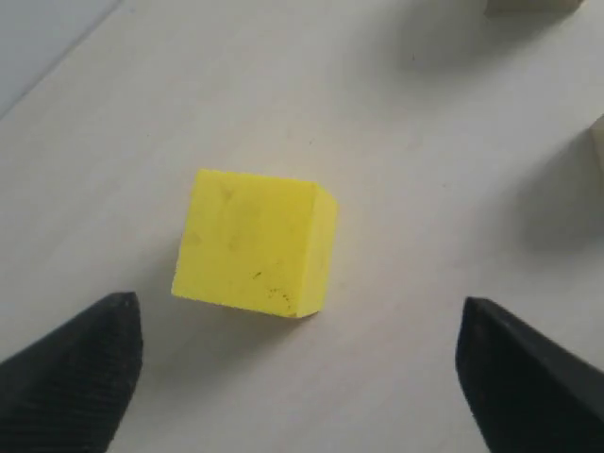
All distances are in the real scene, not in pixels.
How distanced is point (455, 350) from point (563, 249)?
14.7 cm

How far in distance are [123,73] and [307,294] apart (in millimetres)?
203

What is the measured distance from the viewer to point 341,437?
0.784 ft

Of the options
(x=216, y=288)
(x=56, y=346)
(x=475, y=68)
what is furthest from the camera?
(x=475, y=68)

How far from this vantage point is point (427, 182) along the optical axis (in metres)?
0.252

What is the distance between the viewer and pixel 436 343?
236 mm

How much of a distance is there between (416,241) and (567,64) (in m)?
0.122

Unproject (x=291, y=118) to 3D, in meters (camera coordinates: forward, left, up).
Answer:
(0.277, 0.005, 0.052)

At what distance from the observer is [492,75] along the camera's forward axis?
255 mm

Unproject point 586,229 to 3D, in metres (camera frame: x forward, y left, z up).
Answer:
(0.230, -0.141, -0.012)

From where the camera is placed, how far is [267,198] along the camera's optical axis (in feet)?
0.681

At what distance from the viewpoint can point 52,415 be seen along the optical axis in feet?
0.247

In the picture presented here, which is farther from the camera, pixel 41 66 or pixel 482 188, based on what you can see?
pixel 41 66

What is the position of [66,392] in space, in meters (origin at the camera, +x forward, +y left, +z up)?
(0.080, 0.040, -0.032)

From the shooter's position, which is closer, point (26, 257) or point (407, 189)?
point (407, 189)

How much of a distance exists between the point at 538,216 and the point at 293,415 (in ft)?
0.534

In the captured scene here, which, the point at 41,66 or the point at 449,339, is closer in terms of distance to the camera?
the point at 449,339

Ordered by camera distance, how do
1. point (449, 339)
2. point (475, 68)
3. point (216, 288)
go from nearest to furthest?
point (216, 288) < point (449, 339) < point (475, 68)

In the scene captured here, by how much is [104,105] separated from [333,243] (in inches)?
7.02

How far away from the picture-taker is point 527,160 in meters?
0.243

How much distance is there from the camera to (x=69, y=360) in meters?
0.083

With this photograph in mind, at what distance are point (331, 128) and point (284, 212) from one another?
8.5 centimetres

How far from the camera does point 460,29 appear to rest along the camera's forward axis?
10.39 inches
